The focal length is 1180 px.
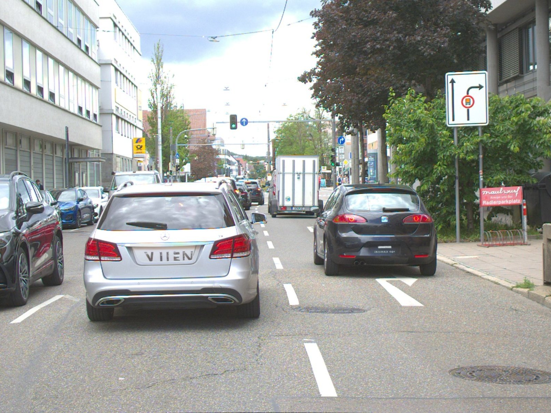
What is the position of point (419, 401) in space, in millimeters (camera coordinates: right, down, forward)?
(1003, 1357, 8263)

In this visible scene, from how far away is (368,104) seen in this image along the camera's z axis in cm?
4140

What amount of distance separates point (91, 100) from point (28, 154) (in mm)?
16624

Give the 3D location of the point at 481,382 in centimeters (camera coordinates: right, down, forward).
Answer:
(156, 133, 896)

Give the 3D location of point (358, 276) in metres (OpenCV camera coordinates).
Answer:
(1.27, 1.07, 18.16)

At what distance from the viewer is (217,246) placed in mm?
11517

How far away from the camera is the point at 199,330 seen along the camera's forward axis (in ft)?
39.0

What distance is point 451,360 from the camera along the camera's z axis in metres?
10.1

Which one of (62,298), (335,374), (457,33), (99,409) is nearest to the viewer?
(99,409)

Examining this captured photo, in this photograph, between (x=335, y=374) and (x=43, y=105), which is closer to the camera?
(x=335, y=374)

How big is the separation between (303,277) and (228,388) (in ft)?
31.2

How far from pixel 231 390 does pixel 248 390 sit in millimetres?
124

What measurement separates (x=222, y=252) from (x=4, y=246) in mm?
4373

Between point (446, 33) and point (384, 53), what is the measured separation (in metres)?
2.51

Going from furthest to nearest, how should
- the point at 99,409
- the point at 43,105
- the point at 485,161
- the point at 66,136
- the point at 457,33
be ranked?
the point at 66,136
the point at 43,105
the point at 457,33
the point at 485,161
the point at 99,409

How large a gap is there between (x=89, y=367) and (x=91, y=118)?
195ft

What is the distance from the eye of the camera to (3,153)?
159ft

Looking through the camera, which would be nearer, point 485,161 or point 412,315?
point 412,315

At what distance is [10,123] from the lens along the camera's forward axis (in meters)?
47.2

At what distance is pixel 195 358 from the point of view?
33.1ft

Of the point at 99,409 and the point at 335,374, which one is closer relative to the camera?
the point at 99,409

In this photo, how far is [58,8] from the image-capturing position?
2287 inches

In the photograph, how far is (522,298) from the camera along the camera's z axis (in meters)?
15.2
